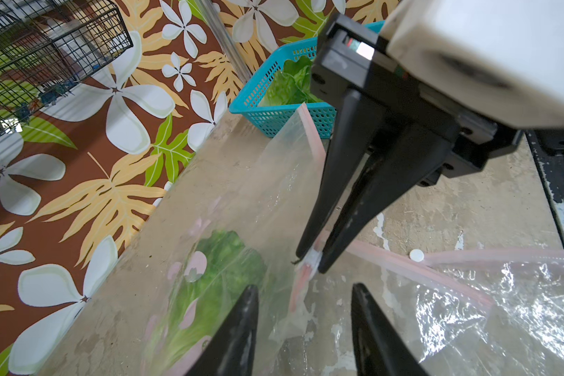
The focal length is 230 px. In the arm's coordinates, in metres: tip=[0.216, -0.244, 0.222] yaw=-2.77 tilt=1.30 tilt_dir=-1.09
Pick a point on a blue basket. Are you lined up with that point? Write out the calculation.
Blue basket: pixel (269, 118)
Spot straight below the gripper: (385, 373)
Gap right in the picture ~ -0.130 m
Gap up in the picture ~ 0.378 m
Picture right, in the arm's axes = (cos(yaw), sin(yaw)) = (cos(-2.77), sin(-2.77)) = (-0.932, -0.363)
Picture up, in the arm's axes = (-sin(yaw), cos(yaw)) = (0.363, -0.932)
Move = gap right * picture right + gap up * picture up = -0.130 * (-0.932, -0.363) + 0.378 * (0.363, -0.932) = (0.258, -0.305) m
Target = tip + move = (0.216, -0.244) + (0.258, -0.305) = (0.474, -0.549) m
Length of the move = sqrt(0.258**2 + (-0.305)**2) = 0.399 m
Lined up (within 0.02 m)? 0.399 >= 0.02, so no
